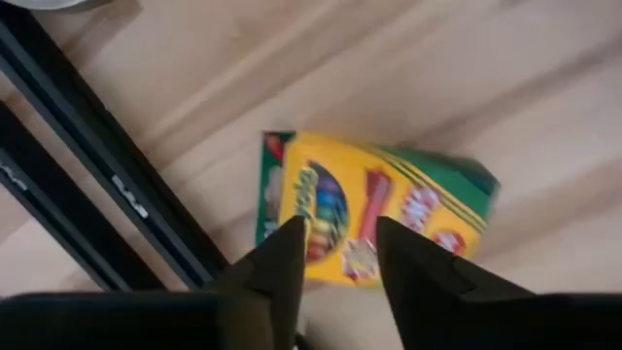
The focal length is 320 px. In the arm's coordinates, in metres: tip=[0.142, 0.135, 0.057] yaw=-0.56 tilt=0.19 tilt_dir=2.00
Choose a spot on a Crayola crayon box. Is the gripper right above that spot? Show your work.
Crayola crayon box: at (335, 181)
Where the gripper would land: (348, 201)
Gap right in the picture ≈ -0.006 m
Gap up in the picture ≈ 0.009 m
Picture right, in the arm's axes = (cos(yaw), sin(yaw)) = (cos(-0.56), sin(-0.56)) = (0.847, -0.531)
Picture up, in the arm's axes = (-sin(yaw), cos(yaw)) = (0.531, 0.847)
Move = gap right × picture right + gap up × picture up = -0.006 × (0.847, -0.531) + 0.009 × (0.531, 0.847) = (0.000, 0.011) m
New position = tip + move = (0.142, 0.135) + (0.000, 0.011) = (0.142, 0.146) m
Length of the move = √(0.000² + 0.011²) = 0.011 m
Lined up (within 0.02 m)? 0.011 < 0.02, so yes
